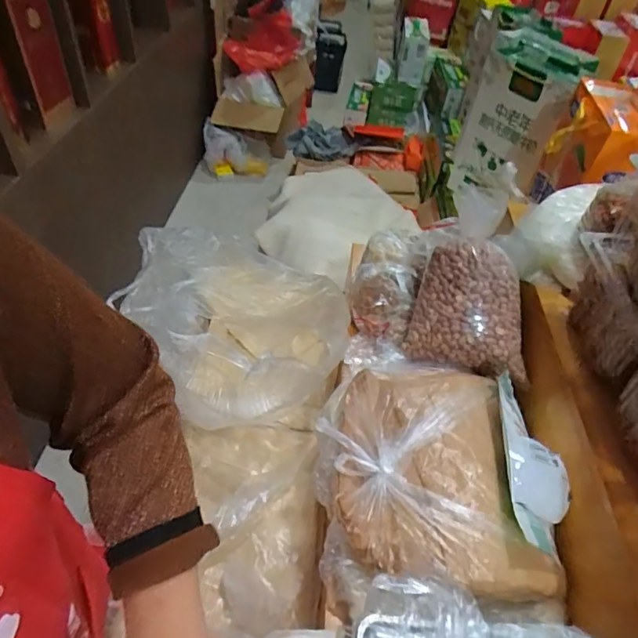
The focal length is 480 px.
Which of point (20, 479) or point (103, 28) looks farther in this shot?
point (103, 28)

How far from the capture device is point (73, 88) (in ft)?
5.009

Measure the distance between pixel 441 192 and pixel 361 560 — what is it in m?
1.392

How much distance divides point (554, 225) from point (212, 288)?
59.4 cm

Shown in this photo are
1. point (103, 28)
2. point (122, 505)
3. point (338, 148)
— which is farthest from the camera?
point (338, 148)

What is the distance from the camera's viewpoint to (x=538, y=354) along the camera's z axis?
2.380 ft

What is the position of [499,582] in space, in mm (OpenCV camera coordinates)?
(196, 286, 516)

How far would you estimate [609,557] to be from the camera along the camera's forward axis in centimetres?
55.9

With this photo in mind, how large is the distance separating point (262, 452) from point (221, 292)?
0.286 meters

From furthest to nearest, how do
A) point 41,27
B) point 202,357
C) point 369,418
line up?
point 41,27 > point 202,357 > point 369,418

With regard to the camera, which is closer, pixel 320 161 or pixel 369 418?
pixel 369 418

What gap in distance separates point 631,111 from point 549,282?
67.5 cm

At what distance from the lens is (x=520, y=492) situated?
1.843ft

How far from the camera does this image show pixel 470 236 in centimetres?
80.8

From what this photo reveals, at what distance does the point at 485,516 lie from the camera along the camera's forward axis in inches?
21.20

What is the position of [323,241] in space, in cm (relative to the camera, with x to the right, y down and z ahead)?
(1.4, -24.5, 150.6)

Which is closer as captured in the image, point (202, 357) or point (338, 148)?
point (202, 357)

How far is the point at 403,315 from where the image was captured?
2.751ft

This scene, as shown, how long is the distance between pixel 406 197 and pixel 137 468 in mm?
1798

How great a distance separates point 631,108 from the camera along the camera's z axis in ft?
3.727

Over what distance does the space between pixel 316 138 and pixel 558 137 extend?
1252 mm

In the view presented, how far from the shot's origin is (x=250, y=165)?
2.560 metres

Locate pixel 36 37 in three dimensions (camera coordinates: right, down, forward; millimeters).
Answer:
(-773, -771, 1301)
